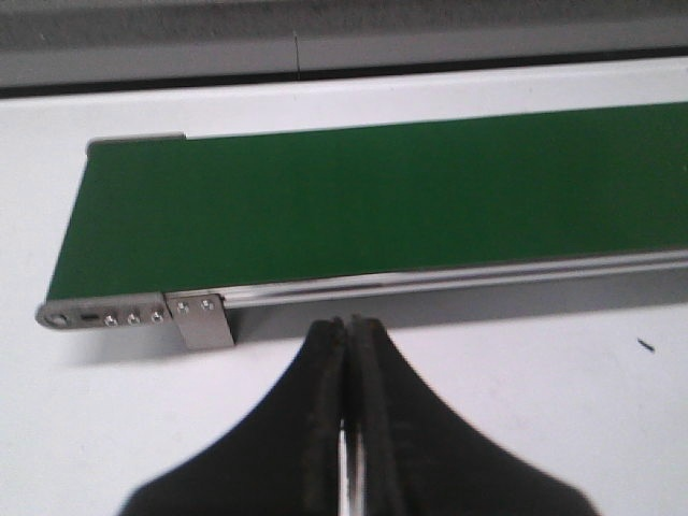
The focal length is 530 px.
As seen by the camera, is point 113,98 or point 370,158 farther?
point 113,98

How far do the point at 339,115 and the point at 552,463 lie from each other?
38.1cm

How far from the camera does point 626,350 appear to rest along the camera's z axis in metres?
0.385

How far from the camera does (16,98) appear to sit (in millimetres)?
583

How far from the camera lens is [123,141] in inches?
17.05

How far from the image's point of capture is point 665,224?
371 mm

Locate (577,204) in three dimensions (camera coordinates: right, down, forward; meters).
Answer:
(0.168, -0.021, 0.383)

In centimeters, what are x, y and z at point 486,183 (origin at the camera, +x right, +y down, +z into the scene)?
(10.7, -3.8, 39.9)

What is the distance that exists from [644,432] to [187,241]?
1.083ft

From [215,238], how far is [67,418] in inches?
6.08

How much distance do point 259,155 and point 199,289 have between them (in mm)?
132

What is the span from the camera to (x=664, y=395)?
363mm

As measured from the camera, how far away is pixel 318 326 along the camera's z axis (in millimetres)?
115

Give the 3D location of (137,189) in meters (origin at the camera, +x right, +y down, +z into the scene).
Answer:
(-0.157, -0.034, 0.400)

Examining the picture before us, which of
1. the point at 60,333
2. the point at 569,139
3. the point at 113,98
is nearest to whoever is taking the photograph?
the point at 60,333

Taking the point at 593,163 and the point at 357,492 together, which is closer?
the point at 357,492

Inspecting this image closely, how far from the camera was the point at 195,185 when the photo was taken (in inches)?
15.83

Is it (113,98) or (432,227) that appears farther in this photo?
(113,98)

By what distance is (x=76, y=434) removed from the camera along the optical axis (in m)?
0.349

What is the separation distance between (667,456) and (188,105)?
52.4cm

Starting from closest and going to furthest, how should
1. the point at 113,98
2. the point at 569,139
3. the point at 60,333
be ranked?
the point at 60,333 < the point at 569,139 < the point at 113,98

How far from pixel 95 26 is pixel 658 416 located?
0.596 metres

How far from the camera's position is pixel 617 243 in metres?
0.360
